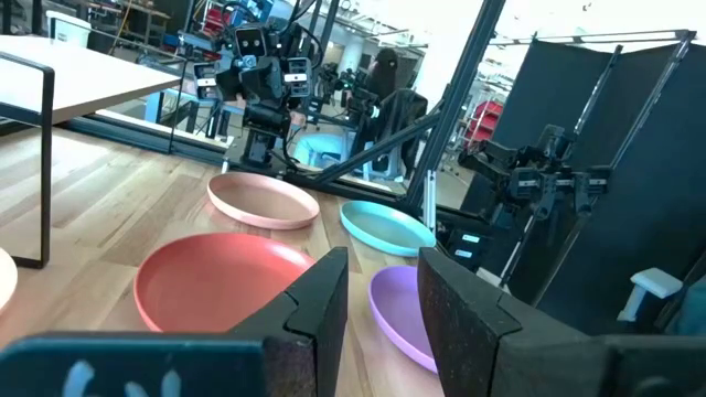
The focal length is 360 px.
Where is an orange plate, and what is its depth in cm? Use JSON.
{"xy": [263, 202], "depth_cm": 62.3}
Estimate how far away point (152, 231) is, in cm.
43.5
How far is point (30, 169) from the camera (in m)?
0.474
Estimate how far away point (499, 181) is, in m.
0.880
